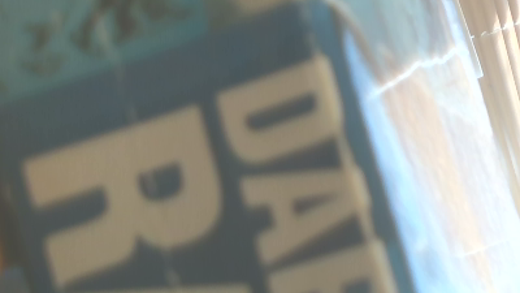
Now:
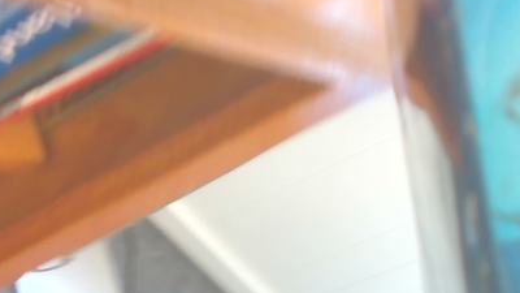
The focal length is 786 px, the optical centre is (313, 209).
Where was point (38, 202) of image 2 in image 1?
out of view
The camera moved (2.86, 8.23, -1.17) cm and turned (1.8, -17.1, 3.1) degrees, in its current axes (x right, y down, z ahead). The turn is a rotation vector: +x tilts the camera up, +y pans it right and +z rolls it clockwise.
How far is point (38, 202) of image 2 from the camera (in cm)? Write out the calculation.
In image 1: out of view, so can't triangulate
Estimated depth ≈ 48.2 cm
